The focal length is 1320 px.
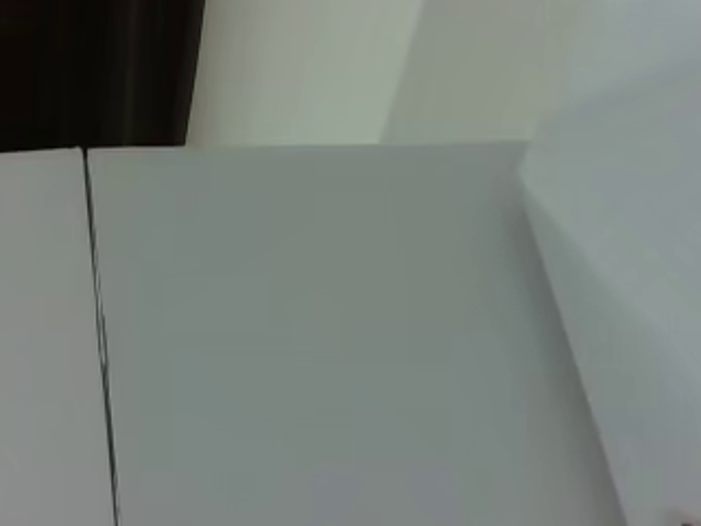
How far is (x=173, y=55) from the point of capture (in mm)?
2947

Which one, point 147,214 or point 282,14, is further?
point 282,14

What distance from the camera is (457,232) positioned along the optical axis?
100.9cm

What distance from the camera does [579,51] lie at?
2.965ft

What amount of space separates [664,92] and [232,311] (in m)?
0.335

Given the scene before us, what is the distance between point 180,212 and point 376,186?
0.505ft

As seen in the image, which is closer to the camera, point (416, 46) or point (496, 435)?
point (496, 435)

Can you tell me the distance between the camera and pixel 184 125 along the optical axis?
3.118 metres

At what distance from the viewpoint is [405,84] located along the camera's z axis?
145.4 centimetres

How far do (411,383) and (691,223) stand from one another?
247 millimetres

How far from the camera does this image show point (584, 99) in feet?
2.964

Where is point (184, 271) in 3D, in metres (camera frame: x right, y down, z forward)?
(-0.120, 0.006, 0.951)

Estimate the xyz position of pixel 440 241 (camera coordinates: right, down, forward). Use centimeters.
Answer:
(6.8, -1.7, 100.1)

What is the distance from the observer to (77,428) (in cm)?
87.7

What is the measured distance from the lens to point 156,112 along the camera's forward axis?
3079mm

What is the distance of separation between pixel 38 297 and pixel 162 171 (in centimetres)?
14.0

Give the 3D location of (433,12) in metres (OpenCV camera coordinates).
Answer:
(0.085, -0.257, 1.362)

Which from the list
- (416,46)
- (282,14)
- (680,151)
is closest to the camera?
(680,151)

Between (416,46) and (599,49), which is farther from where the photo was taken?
(416,46)

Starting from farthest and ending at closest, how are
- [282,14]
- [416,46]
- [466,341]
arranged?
[282,14], [416,46], [466,341]

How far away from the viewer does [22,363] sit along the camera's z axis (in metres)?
0.896

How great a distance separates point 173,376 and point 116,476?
0.271 ft

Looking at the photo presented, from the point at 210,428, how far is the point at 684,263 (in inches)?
12.98
